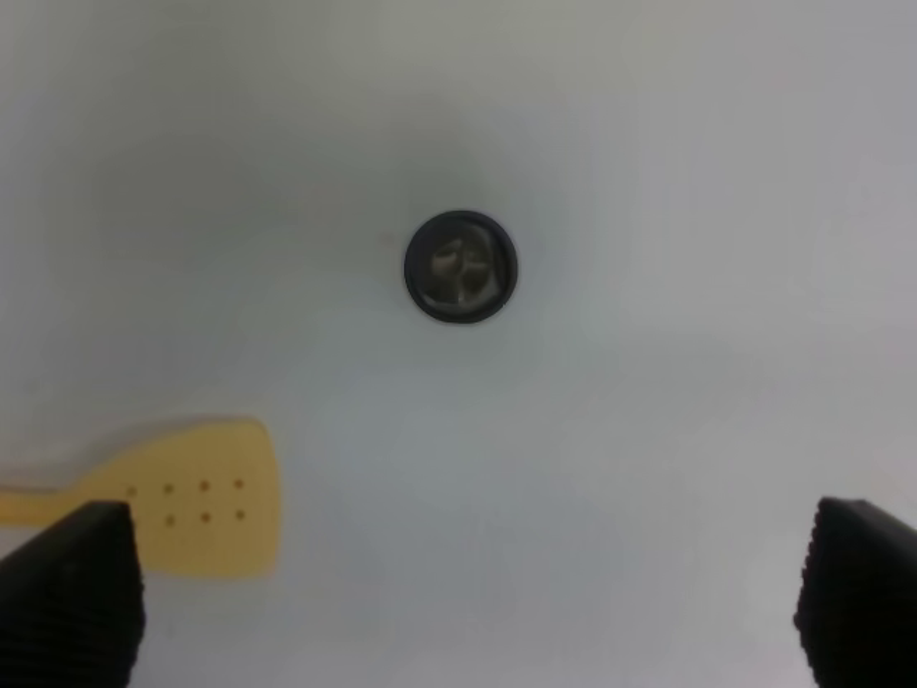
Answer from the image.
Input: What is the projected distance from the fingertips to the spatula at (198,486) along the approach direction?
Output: 135mm
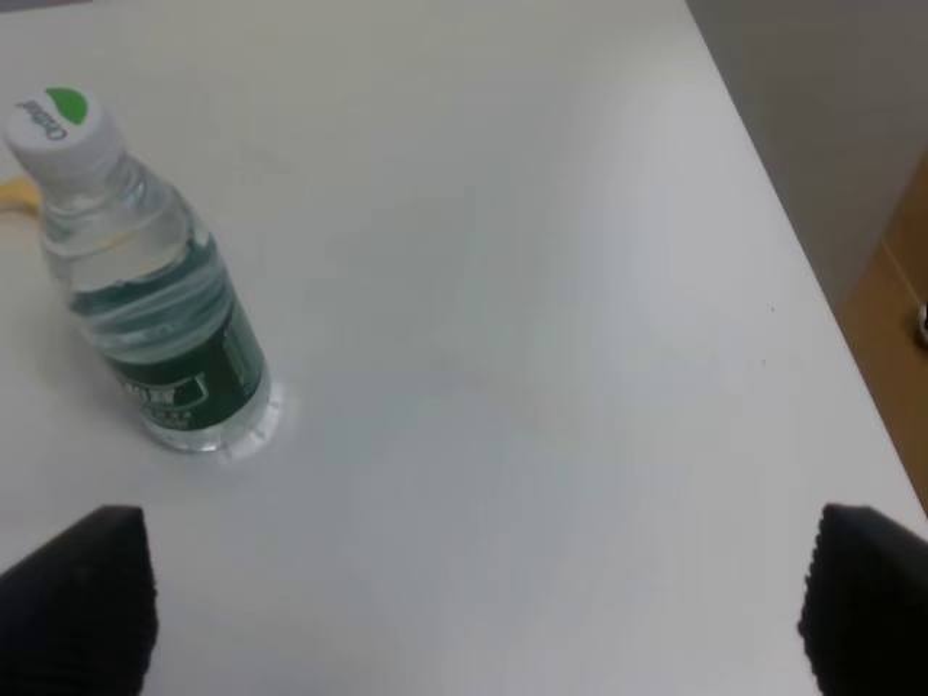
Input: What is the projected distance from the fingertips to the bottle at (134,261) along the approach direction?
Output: 201mm
